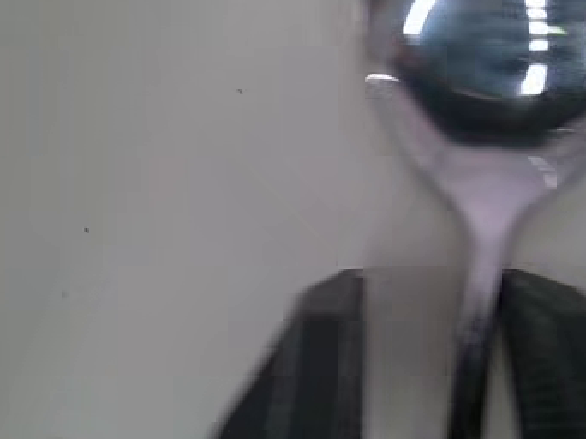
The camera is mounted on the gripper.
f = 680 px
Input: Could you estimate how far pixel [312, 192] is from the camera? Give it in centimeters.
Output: 11.3 centimeters
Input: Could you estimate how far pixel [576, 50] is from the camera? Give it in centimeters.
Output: 9.3 centimeters
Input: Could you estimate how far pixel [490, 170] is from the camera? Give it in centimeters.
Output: 9.6 centimeters
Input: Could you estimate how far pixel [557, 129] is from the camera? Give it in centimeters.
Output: 9.4 centimeters
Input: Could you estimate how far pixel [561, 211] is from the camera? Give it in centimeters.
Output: 10.5 centimeters
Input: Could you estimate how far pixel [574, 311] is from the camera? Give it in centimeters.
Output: 7.8 centimeters
